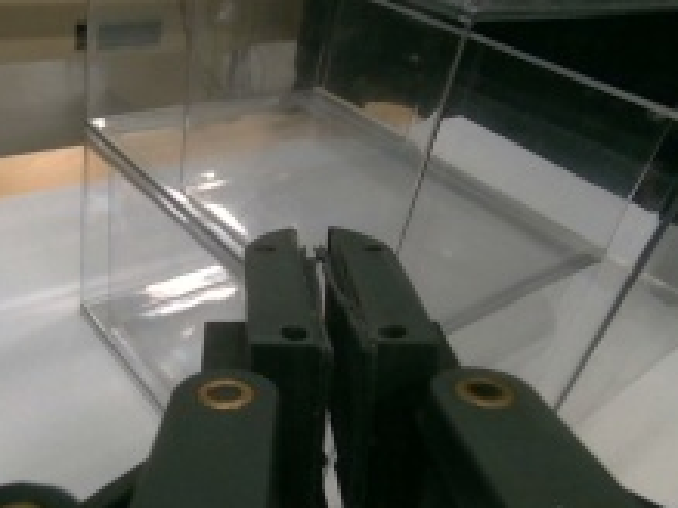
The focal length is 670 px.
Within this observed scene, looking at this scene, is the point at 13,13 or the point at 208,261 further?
the point at 13,13

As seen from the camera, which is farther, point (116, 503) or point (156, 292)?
point (156, 292)

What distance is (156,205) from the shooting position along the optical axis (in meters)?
0.271

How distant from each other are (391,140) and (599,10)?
66 mm

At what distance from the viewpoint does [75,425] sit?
298 millimetres

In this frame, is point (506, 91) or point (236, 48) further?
point (236, 48)

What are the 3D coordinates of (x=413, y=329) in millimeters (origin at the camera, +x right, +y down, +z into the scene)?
(8, 9, 83)

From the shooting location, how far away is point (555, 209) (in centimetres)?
16.6

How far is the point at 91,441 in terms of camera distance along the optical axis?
29.4cm

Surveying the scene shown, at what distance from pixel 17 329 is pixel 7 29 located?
1.330 m

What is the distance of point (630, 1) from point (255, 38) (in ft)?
0.351

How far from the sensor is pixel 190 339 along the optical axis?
0.294 m

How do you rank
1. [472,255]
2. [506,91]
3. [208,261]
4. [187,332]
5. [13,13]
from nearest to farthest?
[506,91], [472,255], [208,261], [187,332], [13,13]

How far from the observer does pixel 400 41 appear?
168 mm

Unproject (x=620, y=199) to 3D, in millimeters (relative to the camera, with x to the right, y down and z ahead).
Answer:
(60, -12, 156)

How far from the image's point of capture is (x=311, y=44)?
0.191m

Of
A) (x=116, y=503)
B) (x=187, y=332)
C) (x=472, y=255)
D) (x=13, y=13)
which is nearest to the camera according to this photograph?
(x=116, y=503)

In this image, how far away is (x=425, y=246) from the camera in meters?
0.184

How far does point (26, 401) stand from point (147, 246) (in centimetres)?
9.8

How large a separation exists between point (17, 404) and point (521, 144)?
0.838 feet

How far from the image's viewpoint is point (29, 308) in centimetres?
35.4

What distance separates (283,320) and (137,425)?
0.251 m

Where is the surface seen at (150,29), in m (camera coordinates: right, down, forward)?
(-0.072, -0.085, 0.246)
